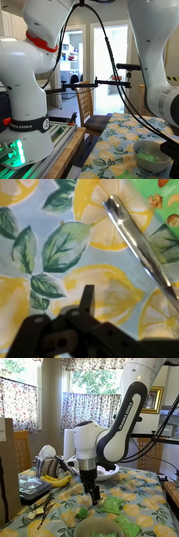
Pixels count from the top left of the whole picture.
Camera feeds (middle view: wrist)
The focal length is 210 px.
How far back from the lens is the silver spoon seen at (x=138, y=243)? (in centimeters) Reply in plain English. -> The depth of the silver spoon seen at (x=138, y=243) is 18.2 cm.
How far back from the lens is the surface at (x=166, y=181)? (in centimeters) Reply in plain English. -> The depth of the surface at (x=166, y=181) is 15.6 cm.
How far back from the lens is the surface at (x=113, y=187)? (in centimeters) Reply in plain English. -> The depth of the surface at (x=113, y=187) is 17.9 cm.
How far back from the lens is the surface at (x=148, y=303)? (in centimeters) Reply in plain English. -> The depth of the surface at (x=148, y=303) is 19.0 cm.
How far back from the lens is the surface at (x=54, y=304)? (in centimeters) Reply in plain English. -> The depth of the surface at (x=54, y=304) is 20.5 cm.
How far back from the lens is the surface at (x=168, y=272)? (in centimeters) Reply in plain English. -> The depth of the surface at (x=168, y=272) is 18.4 cm.
